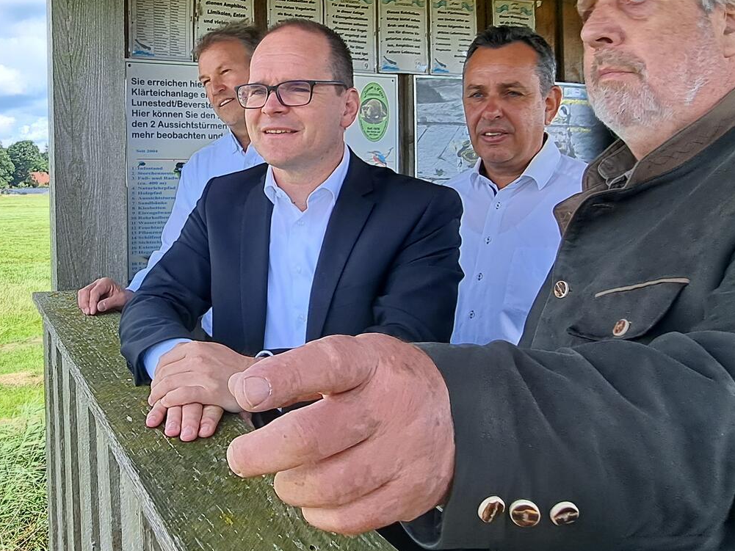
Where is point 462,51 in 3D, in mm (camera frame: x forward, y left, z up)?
(3399, -483, 1165)

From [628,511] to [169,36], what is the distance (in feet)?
9.31

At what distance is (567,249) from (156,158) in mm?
2163

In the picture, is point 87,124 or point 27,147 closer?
point 87,124

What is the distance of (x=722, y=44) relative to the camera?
3.64ft

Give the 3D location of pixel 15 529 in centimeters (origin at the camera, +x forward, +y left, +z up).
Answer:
(709, 395, -284)

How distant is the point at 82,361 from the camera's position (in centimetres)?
143

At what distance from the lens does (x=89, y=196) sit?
2.47 meters

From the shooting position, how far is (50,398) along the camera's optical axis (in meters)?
2.18

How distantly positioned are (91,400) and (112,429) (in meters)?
0.21

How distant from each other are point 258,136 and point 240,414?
0.85 metres

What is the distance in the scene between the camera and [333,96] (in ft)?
5.75

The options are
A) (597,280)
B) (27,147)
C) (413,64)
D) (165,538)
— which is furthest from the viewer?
(27,147)

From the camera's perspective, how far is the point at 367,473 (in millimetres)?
408

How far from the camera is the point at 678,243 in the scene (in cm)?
84

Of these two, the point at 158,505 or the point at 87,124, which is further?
the point at 87,124

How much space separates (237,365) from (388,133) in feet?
7.73

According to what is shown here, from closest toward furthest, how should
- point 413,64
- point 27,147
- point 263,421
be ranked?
point 263,421
point 413,64
point 27,147

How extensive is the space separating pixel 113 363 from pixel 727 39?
131cm

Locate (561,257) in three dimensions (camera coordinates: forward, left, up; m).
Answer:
(1.07, -0.30, 0.03)

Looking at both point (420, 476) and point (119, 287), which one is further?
point (119, 287)

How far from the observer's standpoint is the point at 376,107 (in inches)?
128

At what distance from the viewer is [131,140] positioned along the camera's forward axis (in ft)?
8.94
